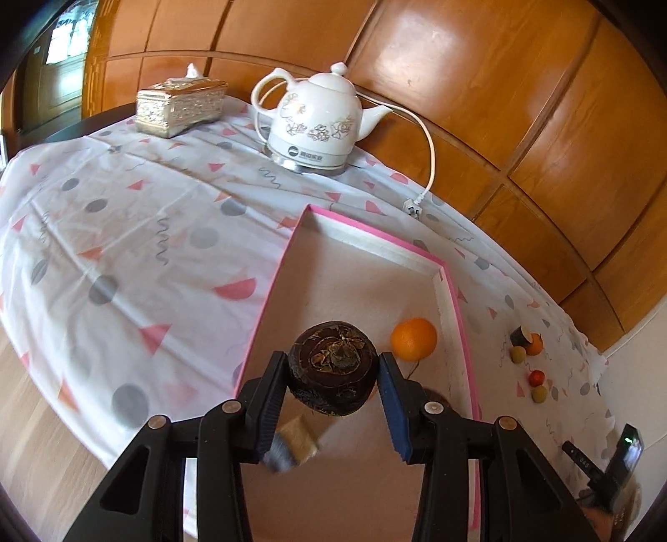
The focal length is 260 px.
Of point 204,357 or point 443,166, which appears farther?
point 443,166

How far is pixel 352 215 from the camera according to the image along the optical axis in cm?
32.9

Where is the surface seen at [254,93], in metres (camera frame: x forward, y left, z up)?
(0.324, 0.130, 0.332)

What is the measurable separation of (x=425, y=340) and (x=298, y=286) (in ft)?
0.39

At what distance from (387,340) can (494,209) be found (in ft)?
1.42

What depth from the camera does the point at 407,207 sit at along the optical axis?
0.41 meters

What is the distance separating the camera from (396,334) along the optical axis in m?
0.21

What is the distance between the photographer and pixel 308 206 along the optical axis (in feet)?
0.89

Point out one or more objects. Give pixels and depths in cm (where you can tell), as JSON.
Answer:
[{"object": "green light", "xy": [628, 439]}, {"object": "orange", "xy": [414, 339], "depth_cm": 19.7}, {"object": "silver tissue box", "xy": [179, 106], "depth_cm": 31.2}, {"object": "white ceramic kettle", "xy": [317, 121], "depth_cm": 32.3}, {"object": "pink-rimmed box", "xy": [455, 300], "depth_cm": 26.0}, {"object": "dark brown round fruit", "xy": [334, 367], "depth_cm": 10.5}]

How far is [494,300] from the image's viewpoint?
375mm

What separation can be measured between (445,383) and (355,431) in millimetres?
109

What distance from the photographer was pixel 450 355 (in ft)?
0.77

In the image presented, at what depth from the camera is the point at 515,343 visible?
32.7 centimetres

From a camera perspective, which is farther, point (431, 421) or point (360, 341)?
point (360, 341)

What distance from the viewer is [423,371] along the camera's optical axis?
22.0cm

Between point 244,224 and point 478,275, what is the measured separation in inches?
14.56

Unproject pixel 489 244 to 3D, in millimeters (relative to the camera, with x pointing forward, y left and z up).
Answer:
(478, -345, 99)

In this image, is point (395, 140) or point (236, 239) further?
point (395, 140)
